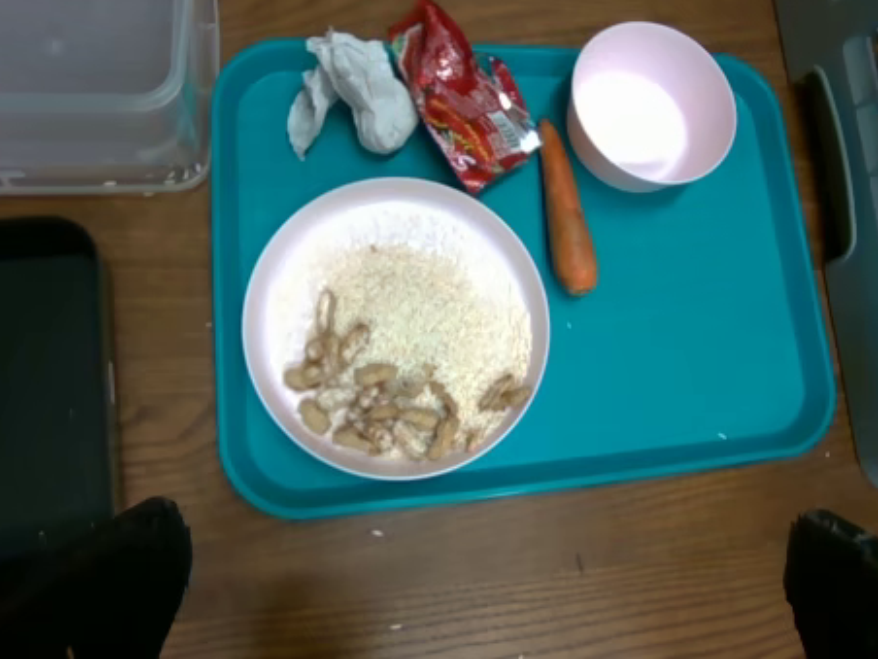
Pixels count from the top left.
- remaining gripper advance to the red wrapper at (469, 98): 0.38 m
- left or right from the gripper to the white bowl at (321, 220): left
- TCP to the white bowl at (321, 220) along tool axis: 0.30 m
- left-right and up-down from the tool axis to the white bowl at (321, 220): left 0.10 m / down 0.05 m
